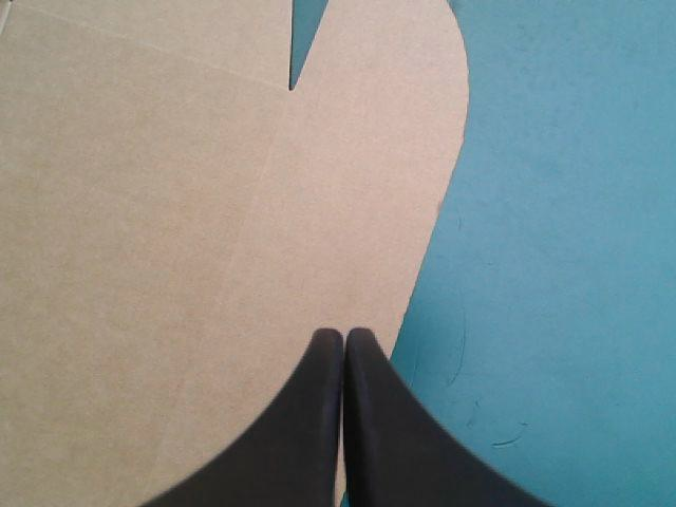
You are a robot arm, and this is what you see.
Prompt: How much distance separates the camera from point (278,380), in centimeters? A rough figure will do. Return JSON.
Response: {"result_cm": 28}

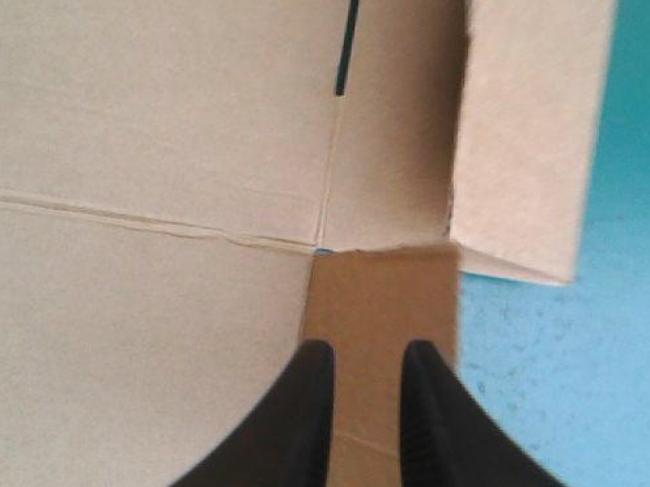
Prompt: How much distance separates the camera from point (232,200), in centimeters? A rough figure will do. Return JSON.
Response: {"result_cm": 26}

